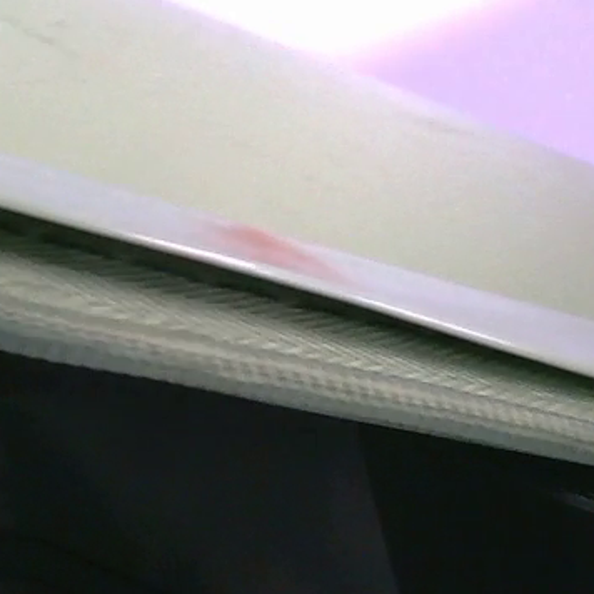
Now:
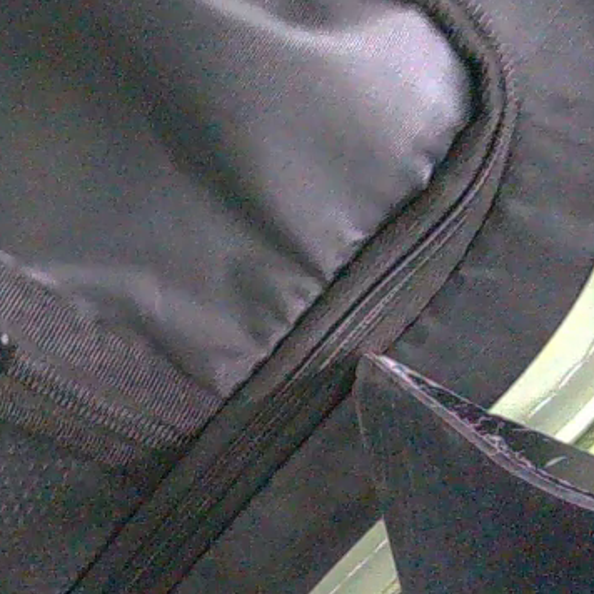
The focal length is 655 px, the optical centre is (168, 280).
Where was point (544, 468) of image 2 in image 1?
on the gripper
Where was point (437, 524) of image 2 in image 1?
on the gripper
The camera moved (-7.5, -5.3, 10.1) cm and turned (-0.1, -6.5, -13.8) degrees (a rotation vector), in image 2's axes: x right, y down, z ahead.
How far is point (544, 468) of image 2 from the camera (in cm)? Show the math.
In image 1: it moves with the camera, so can't triangulate
Depth by eye: about 8.1 cm
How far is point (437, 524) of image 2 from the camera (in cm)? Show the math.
In image 1: it moves with the camera, so can't triangulate
Depth by eye: about 10.3 cm
